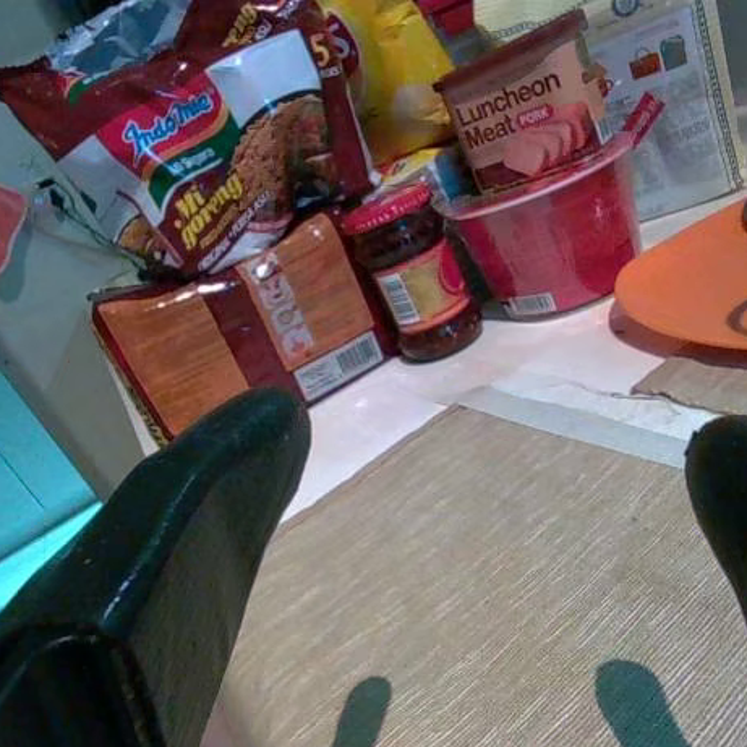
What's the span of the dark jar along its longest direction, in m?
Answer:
~0.106 m
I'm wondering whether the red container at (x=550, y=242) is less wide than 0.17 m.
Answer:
Yes
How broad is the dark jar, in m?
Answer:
~0.054 m
